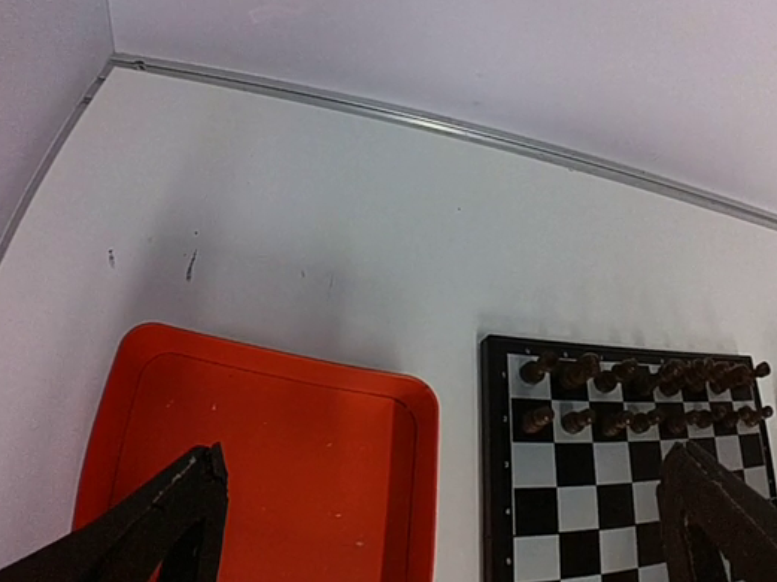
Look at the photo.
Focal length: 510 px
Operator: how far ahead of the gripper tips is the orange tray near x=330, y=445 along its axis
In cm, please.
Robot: Around 14.2 cm forward.
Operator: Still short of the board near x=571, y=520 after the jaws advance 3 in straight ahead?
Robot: Yes.
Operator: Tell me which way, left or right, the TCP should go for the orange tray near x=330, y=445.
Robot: Left, no doubt.
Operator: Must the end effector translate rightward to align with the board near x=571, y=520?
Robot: Yes.
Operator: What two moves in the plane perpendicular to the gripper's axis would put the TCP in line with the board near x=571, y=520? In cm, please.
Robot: It's 8.5 cm right and 21.6 cm down in the gripper's frame.
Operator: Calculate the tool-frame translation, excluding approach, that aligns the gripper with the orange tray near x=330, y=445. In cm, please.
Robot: Shift 7.1 cm left and 16.3 cm down.
